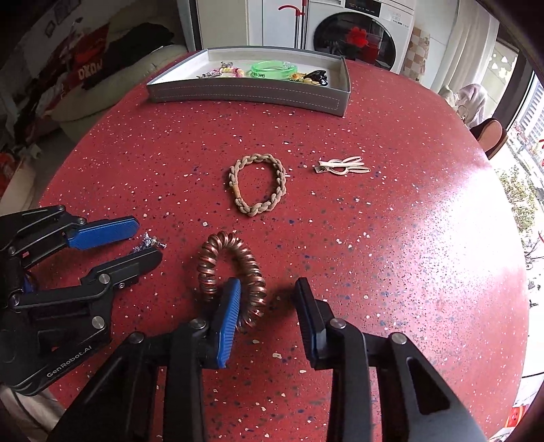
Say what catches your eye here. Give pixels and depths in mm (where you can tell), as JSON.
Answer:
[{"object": "braided bracelet", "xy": [257, 185]}, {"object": "pale hair clip", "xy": [342, 167], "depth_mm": 172}, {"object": "green bangle", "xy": [274, 70]}, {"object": "grey tray", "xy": [245, 94], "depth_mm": 219}, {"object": "copper spiral hair tie", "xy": [235, 272]}]

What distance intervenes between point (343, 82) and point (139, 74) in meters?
0.913

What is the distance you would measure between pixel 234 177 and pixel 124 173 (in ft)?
0.416

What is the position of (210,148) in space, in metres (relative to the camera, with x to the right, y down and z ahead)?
(-0.054, -0.082, 0.187)

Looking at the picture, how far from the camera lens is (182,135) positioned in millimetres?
200

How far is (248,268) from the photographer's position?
4.88 inches

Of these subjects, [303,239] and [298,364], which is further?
[303,239]

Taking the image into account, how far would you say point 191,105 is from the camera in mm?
232

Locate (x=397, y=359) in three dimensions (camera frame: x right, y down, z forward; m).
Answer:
(0.046, 0.044, 0.052)

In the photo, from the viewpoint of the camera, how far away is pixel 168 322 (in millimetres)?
116

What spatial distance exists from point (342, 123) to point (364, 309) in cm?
20.1

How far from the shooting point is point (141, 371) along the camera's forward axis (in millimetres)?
51

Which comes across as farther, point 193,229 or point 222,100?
point 222,100

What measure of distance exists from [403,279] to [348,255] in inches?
1.90

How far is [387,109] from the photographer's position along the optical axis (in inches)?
9.40

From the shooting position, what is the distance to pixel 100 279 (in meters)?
0.085

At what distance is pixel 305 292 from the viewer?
0.325 feet

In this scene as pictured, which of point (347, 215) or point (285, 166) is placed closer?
point (347, 215)
